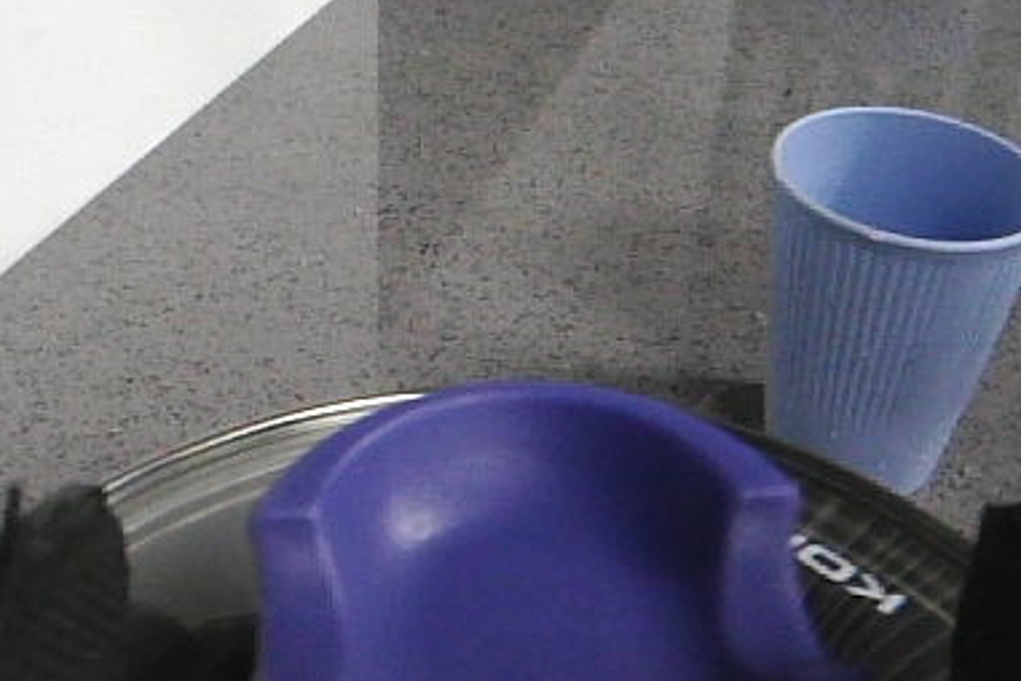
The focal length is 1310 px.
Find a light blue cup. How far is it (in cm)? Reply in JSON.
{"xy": [888, 312], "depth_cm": 36.9}
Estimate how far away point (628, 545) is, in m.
0.140
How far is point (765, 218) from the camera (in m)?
0.555
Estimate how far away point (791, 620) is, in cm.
13.1
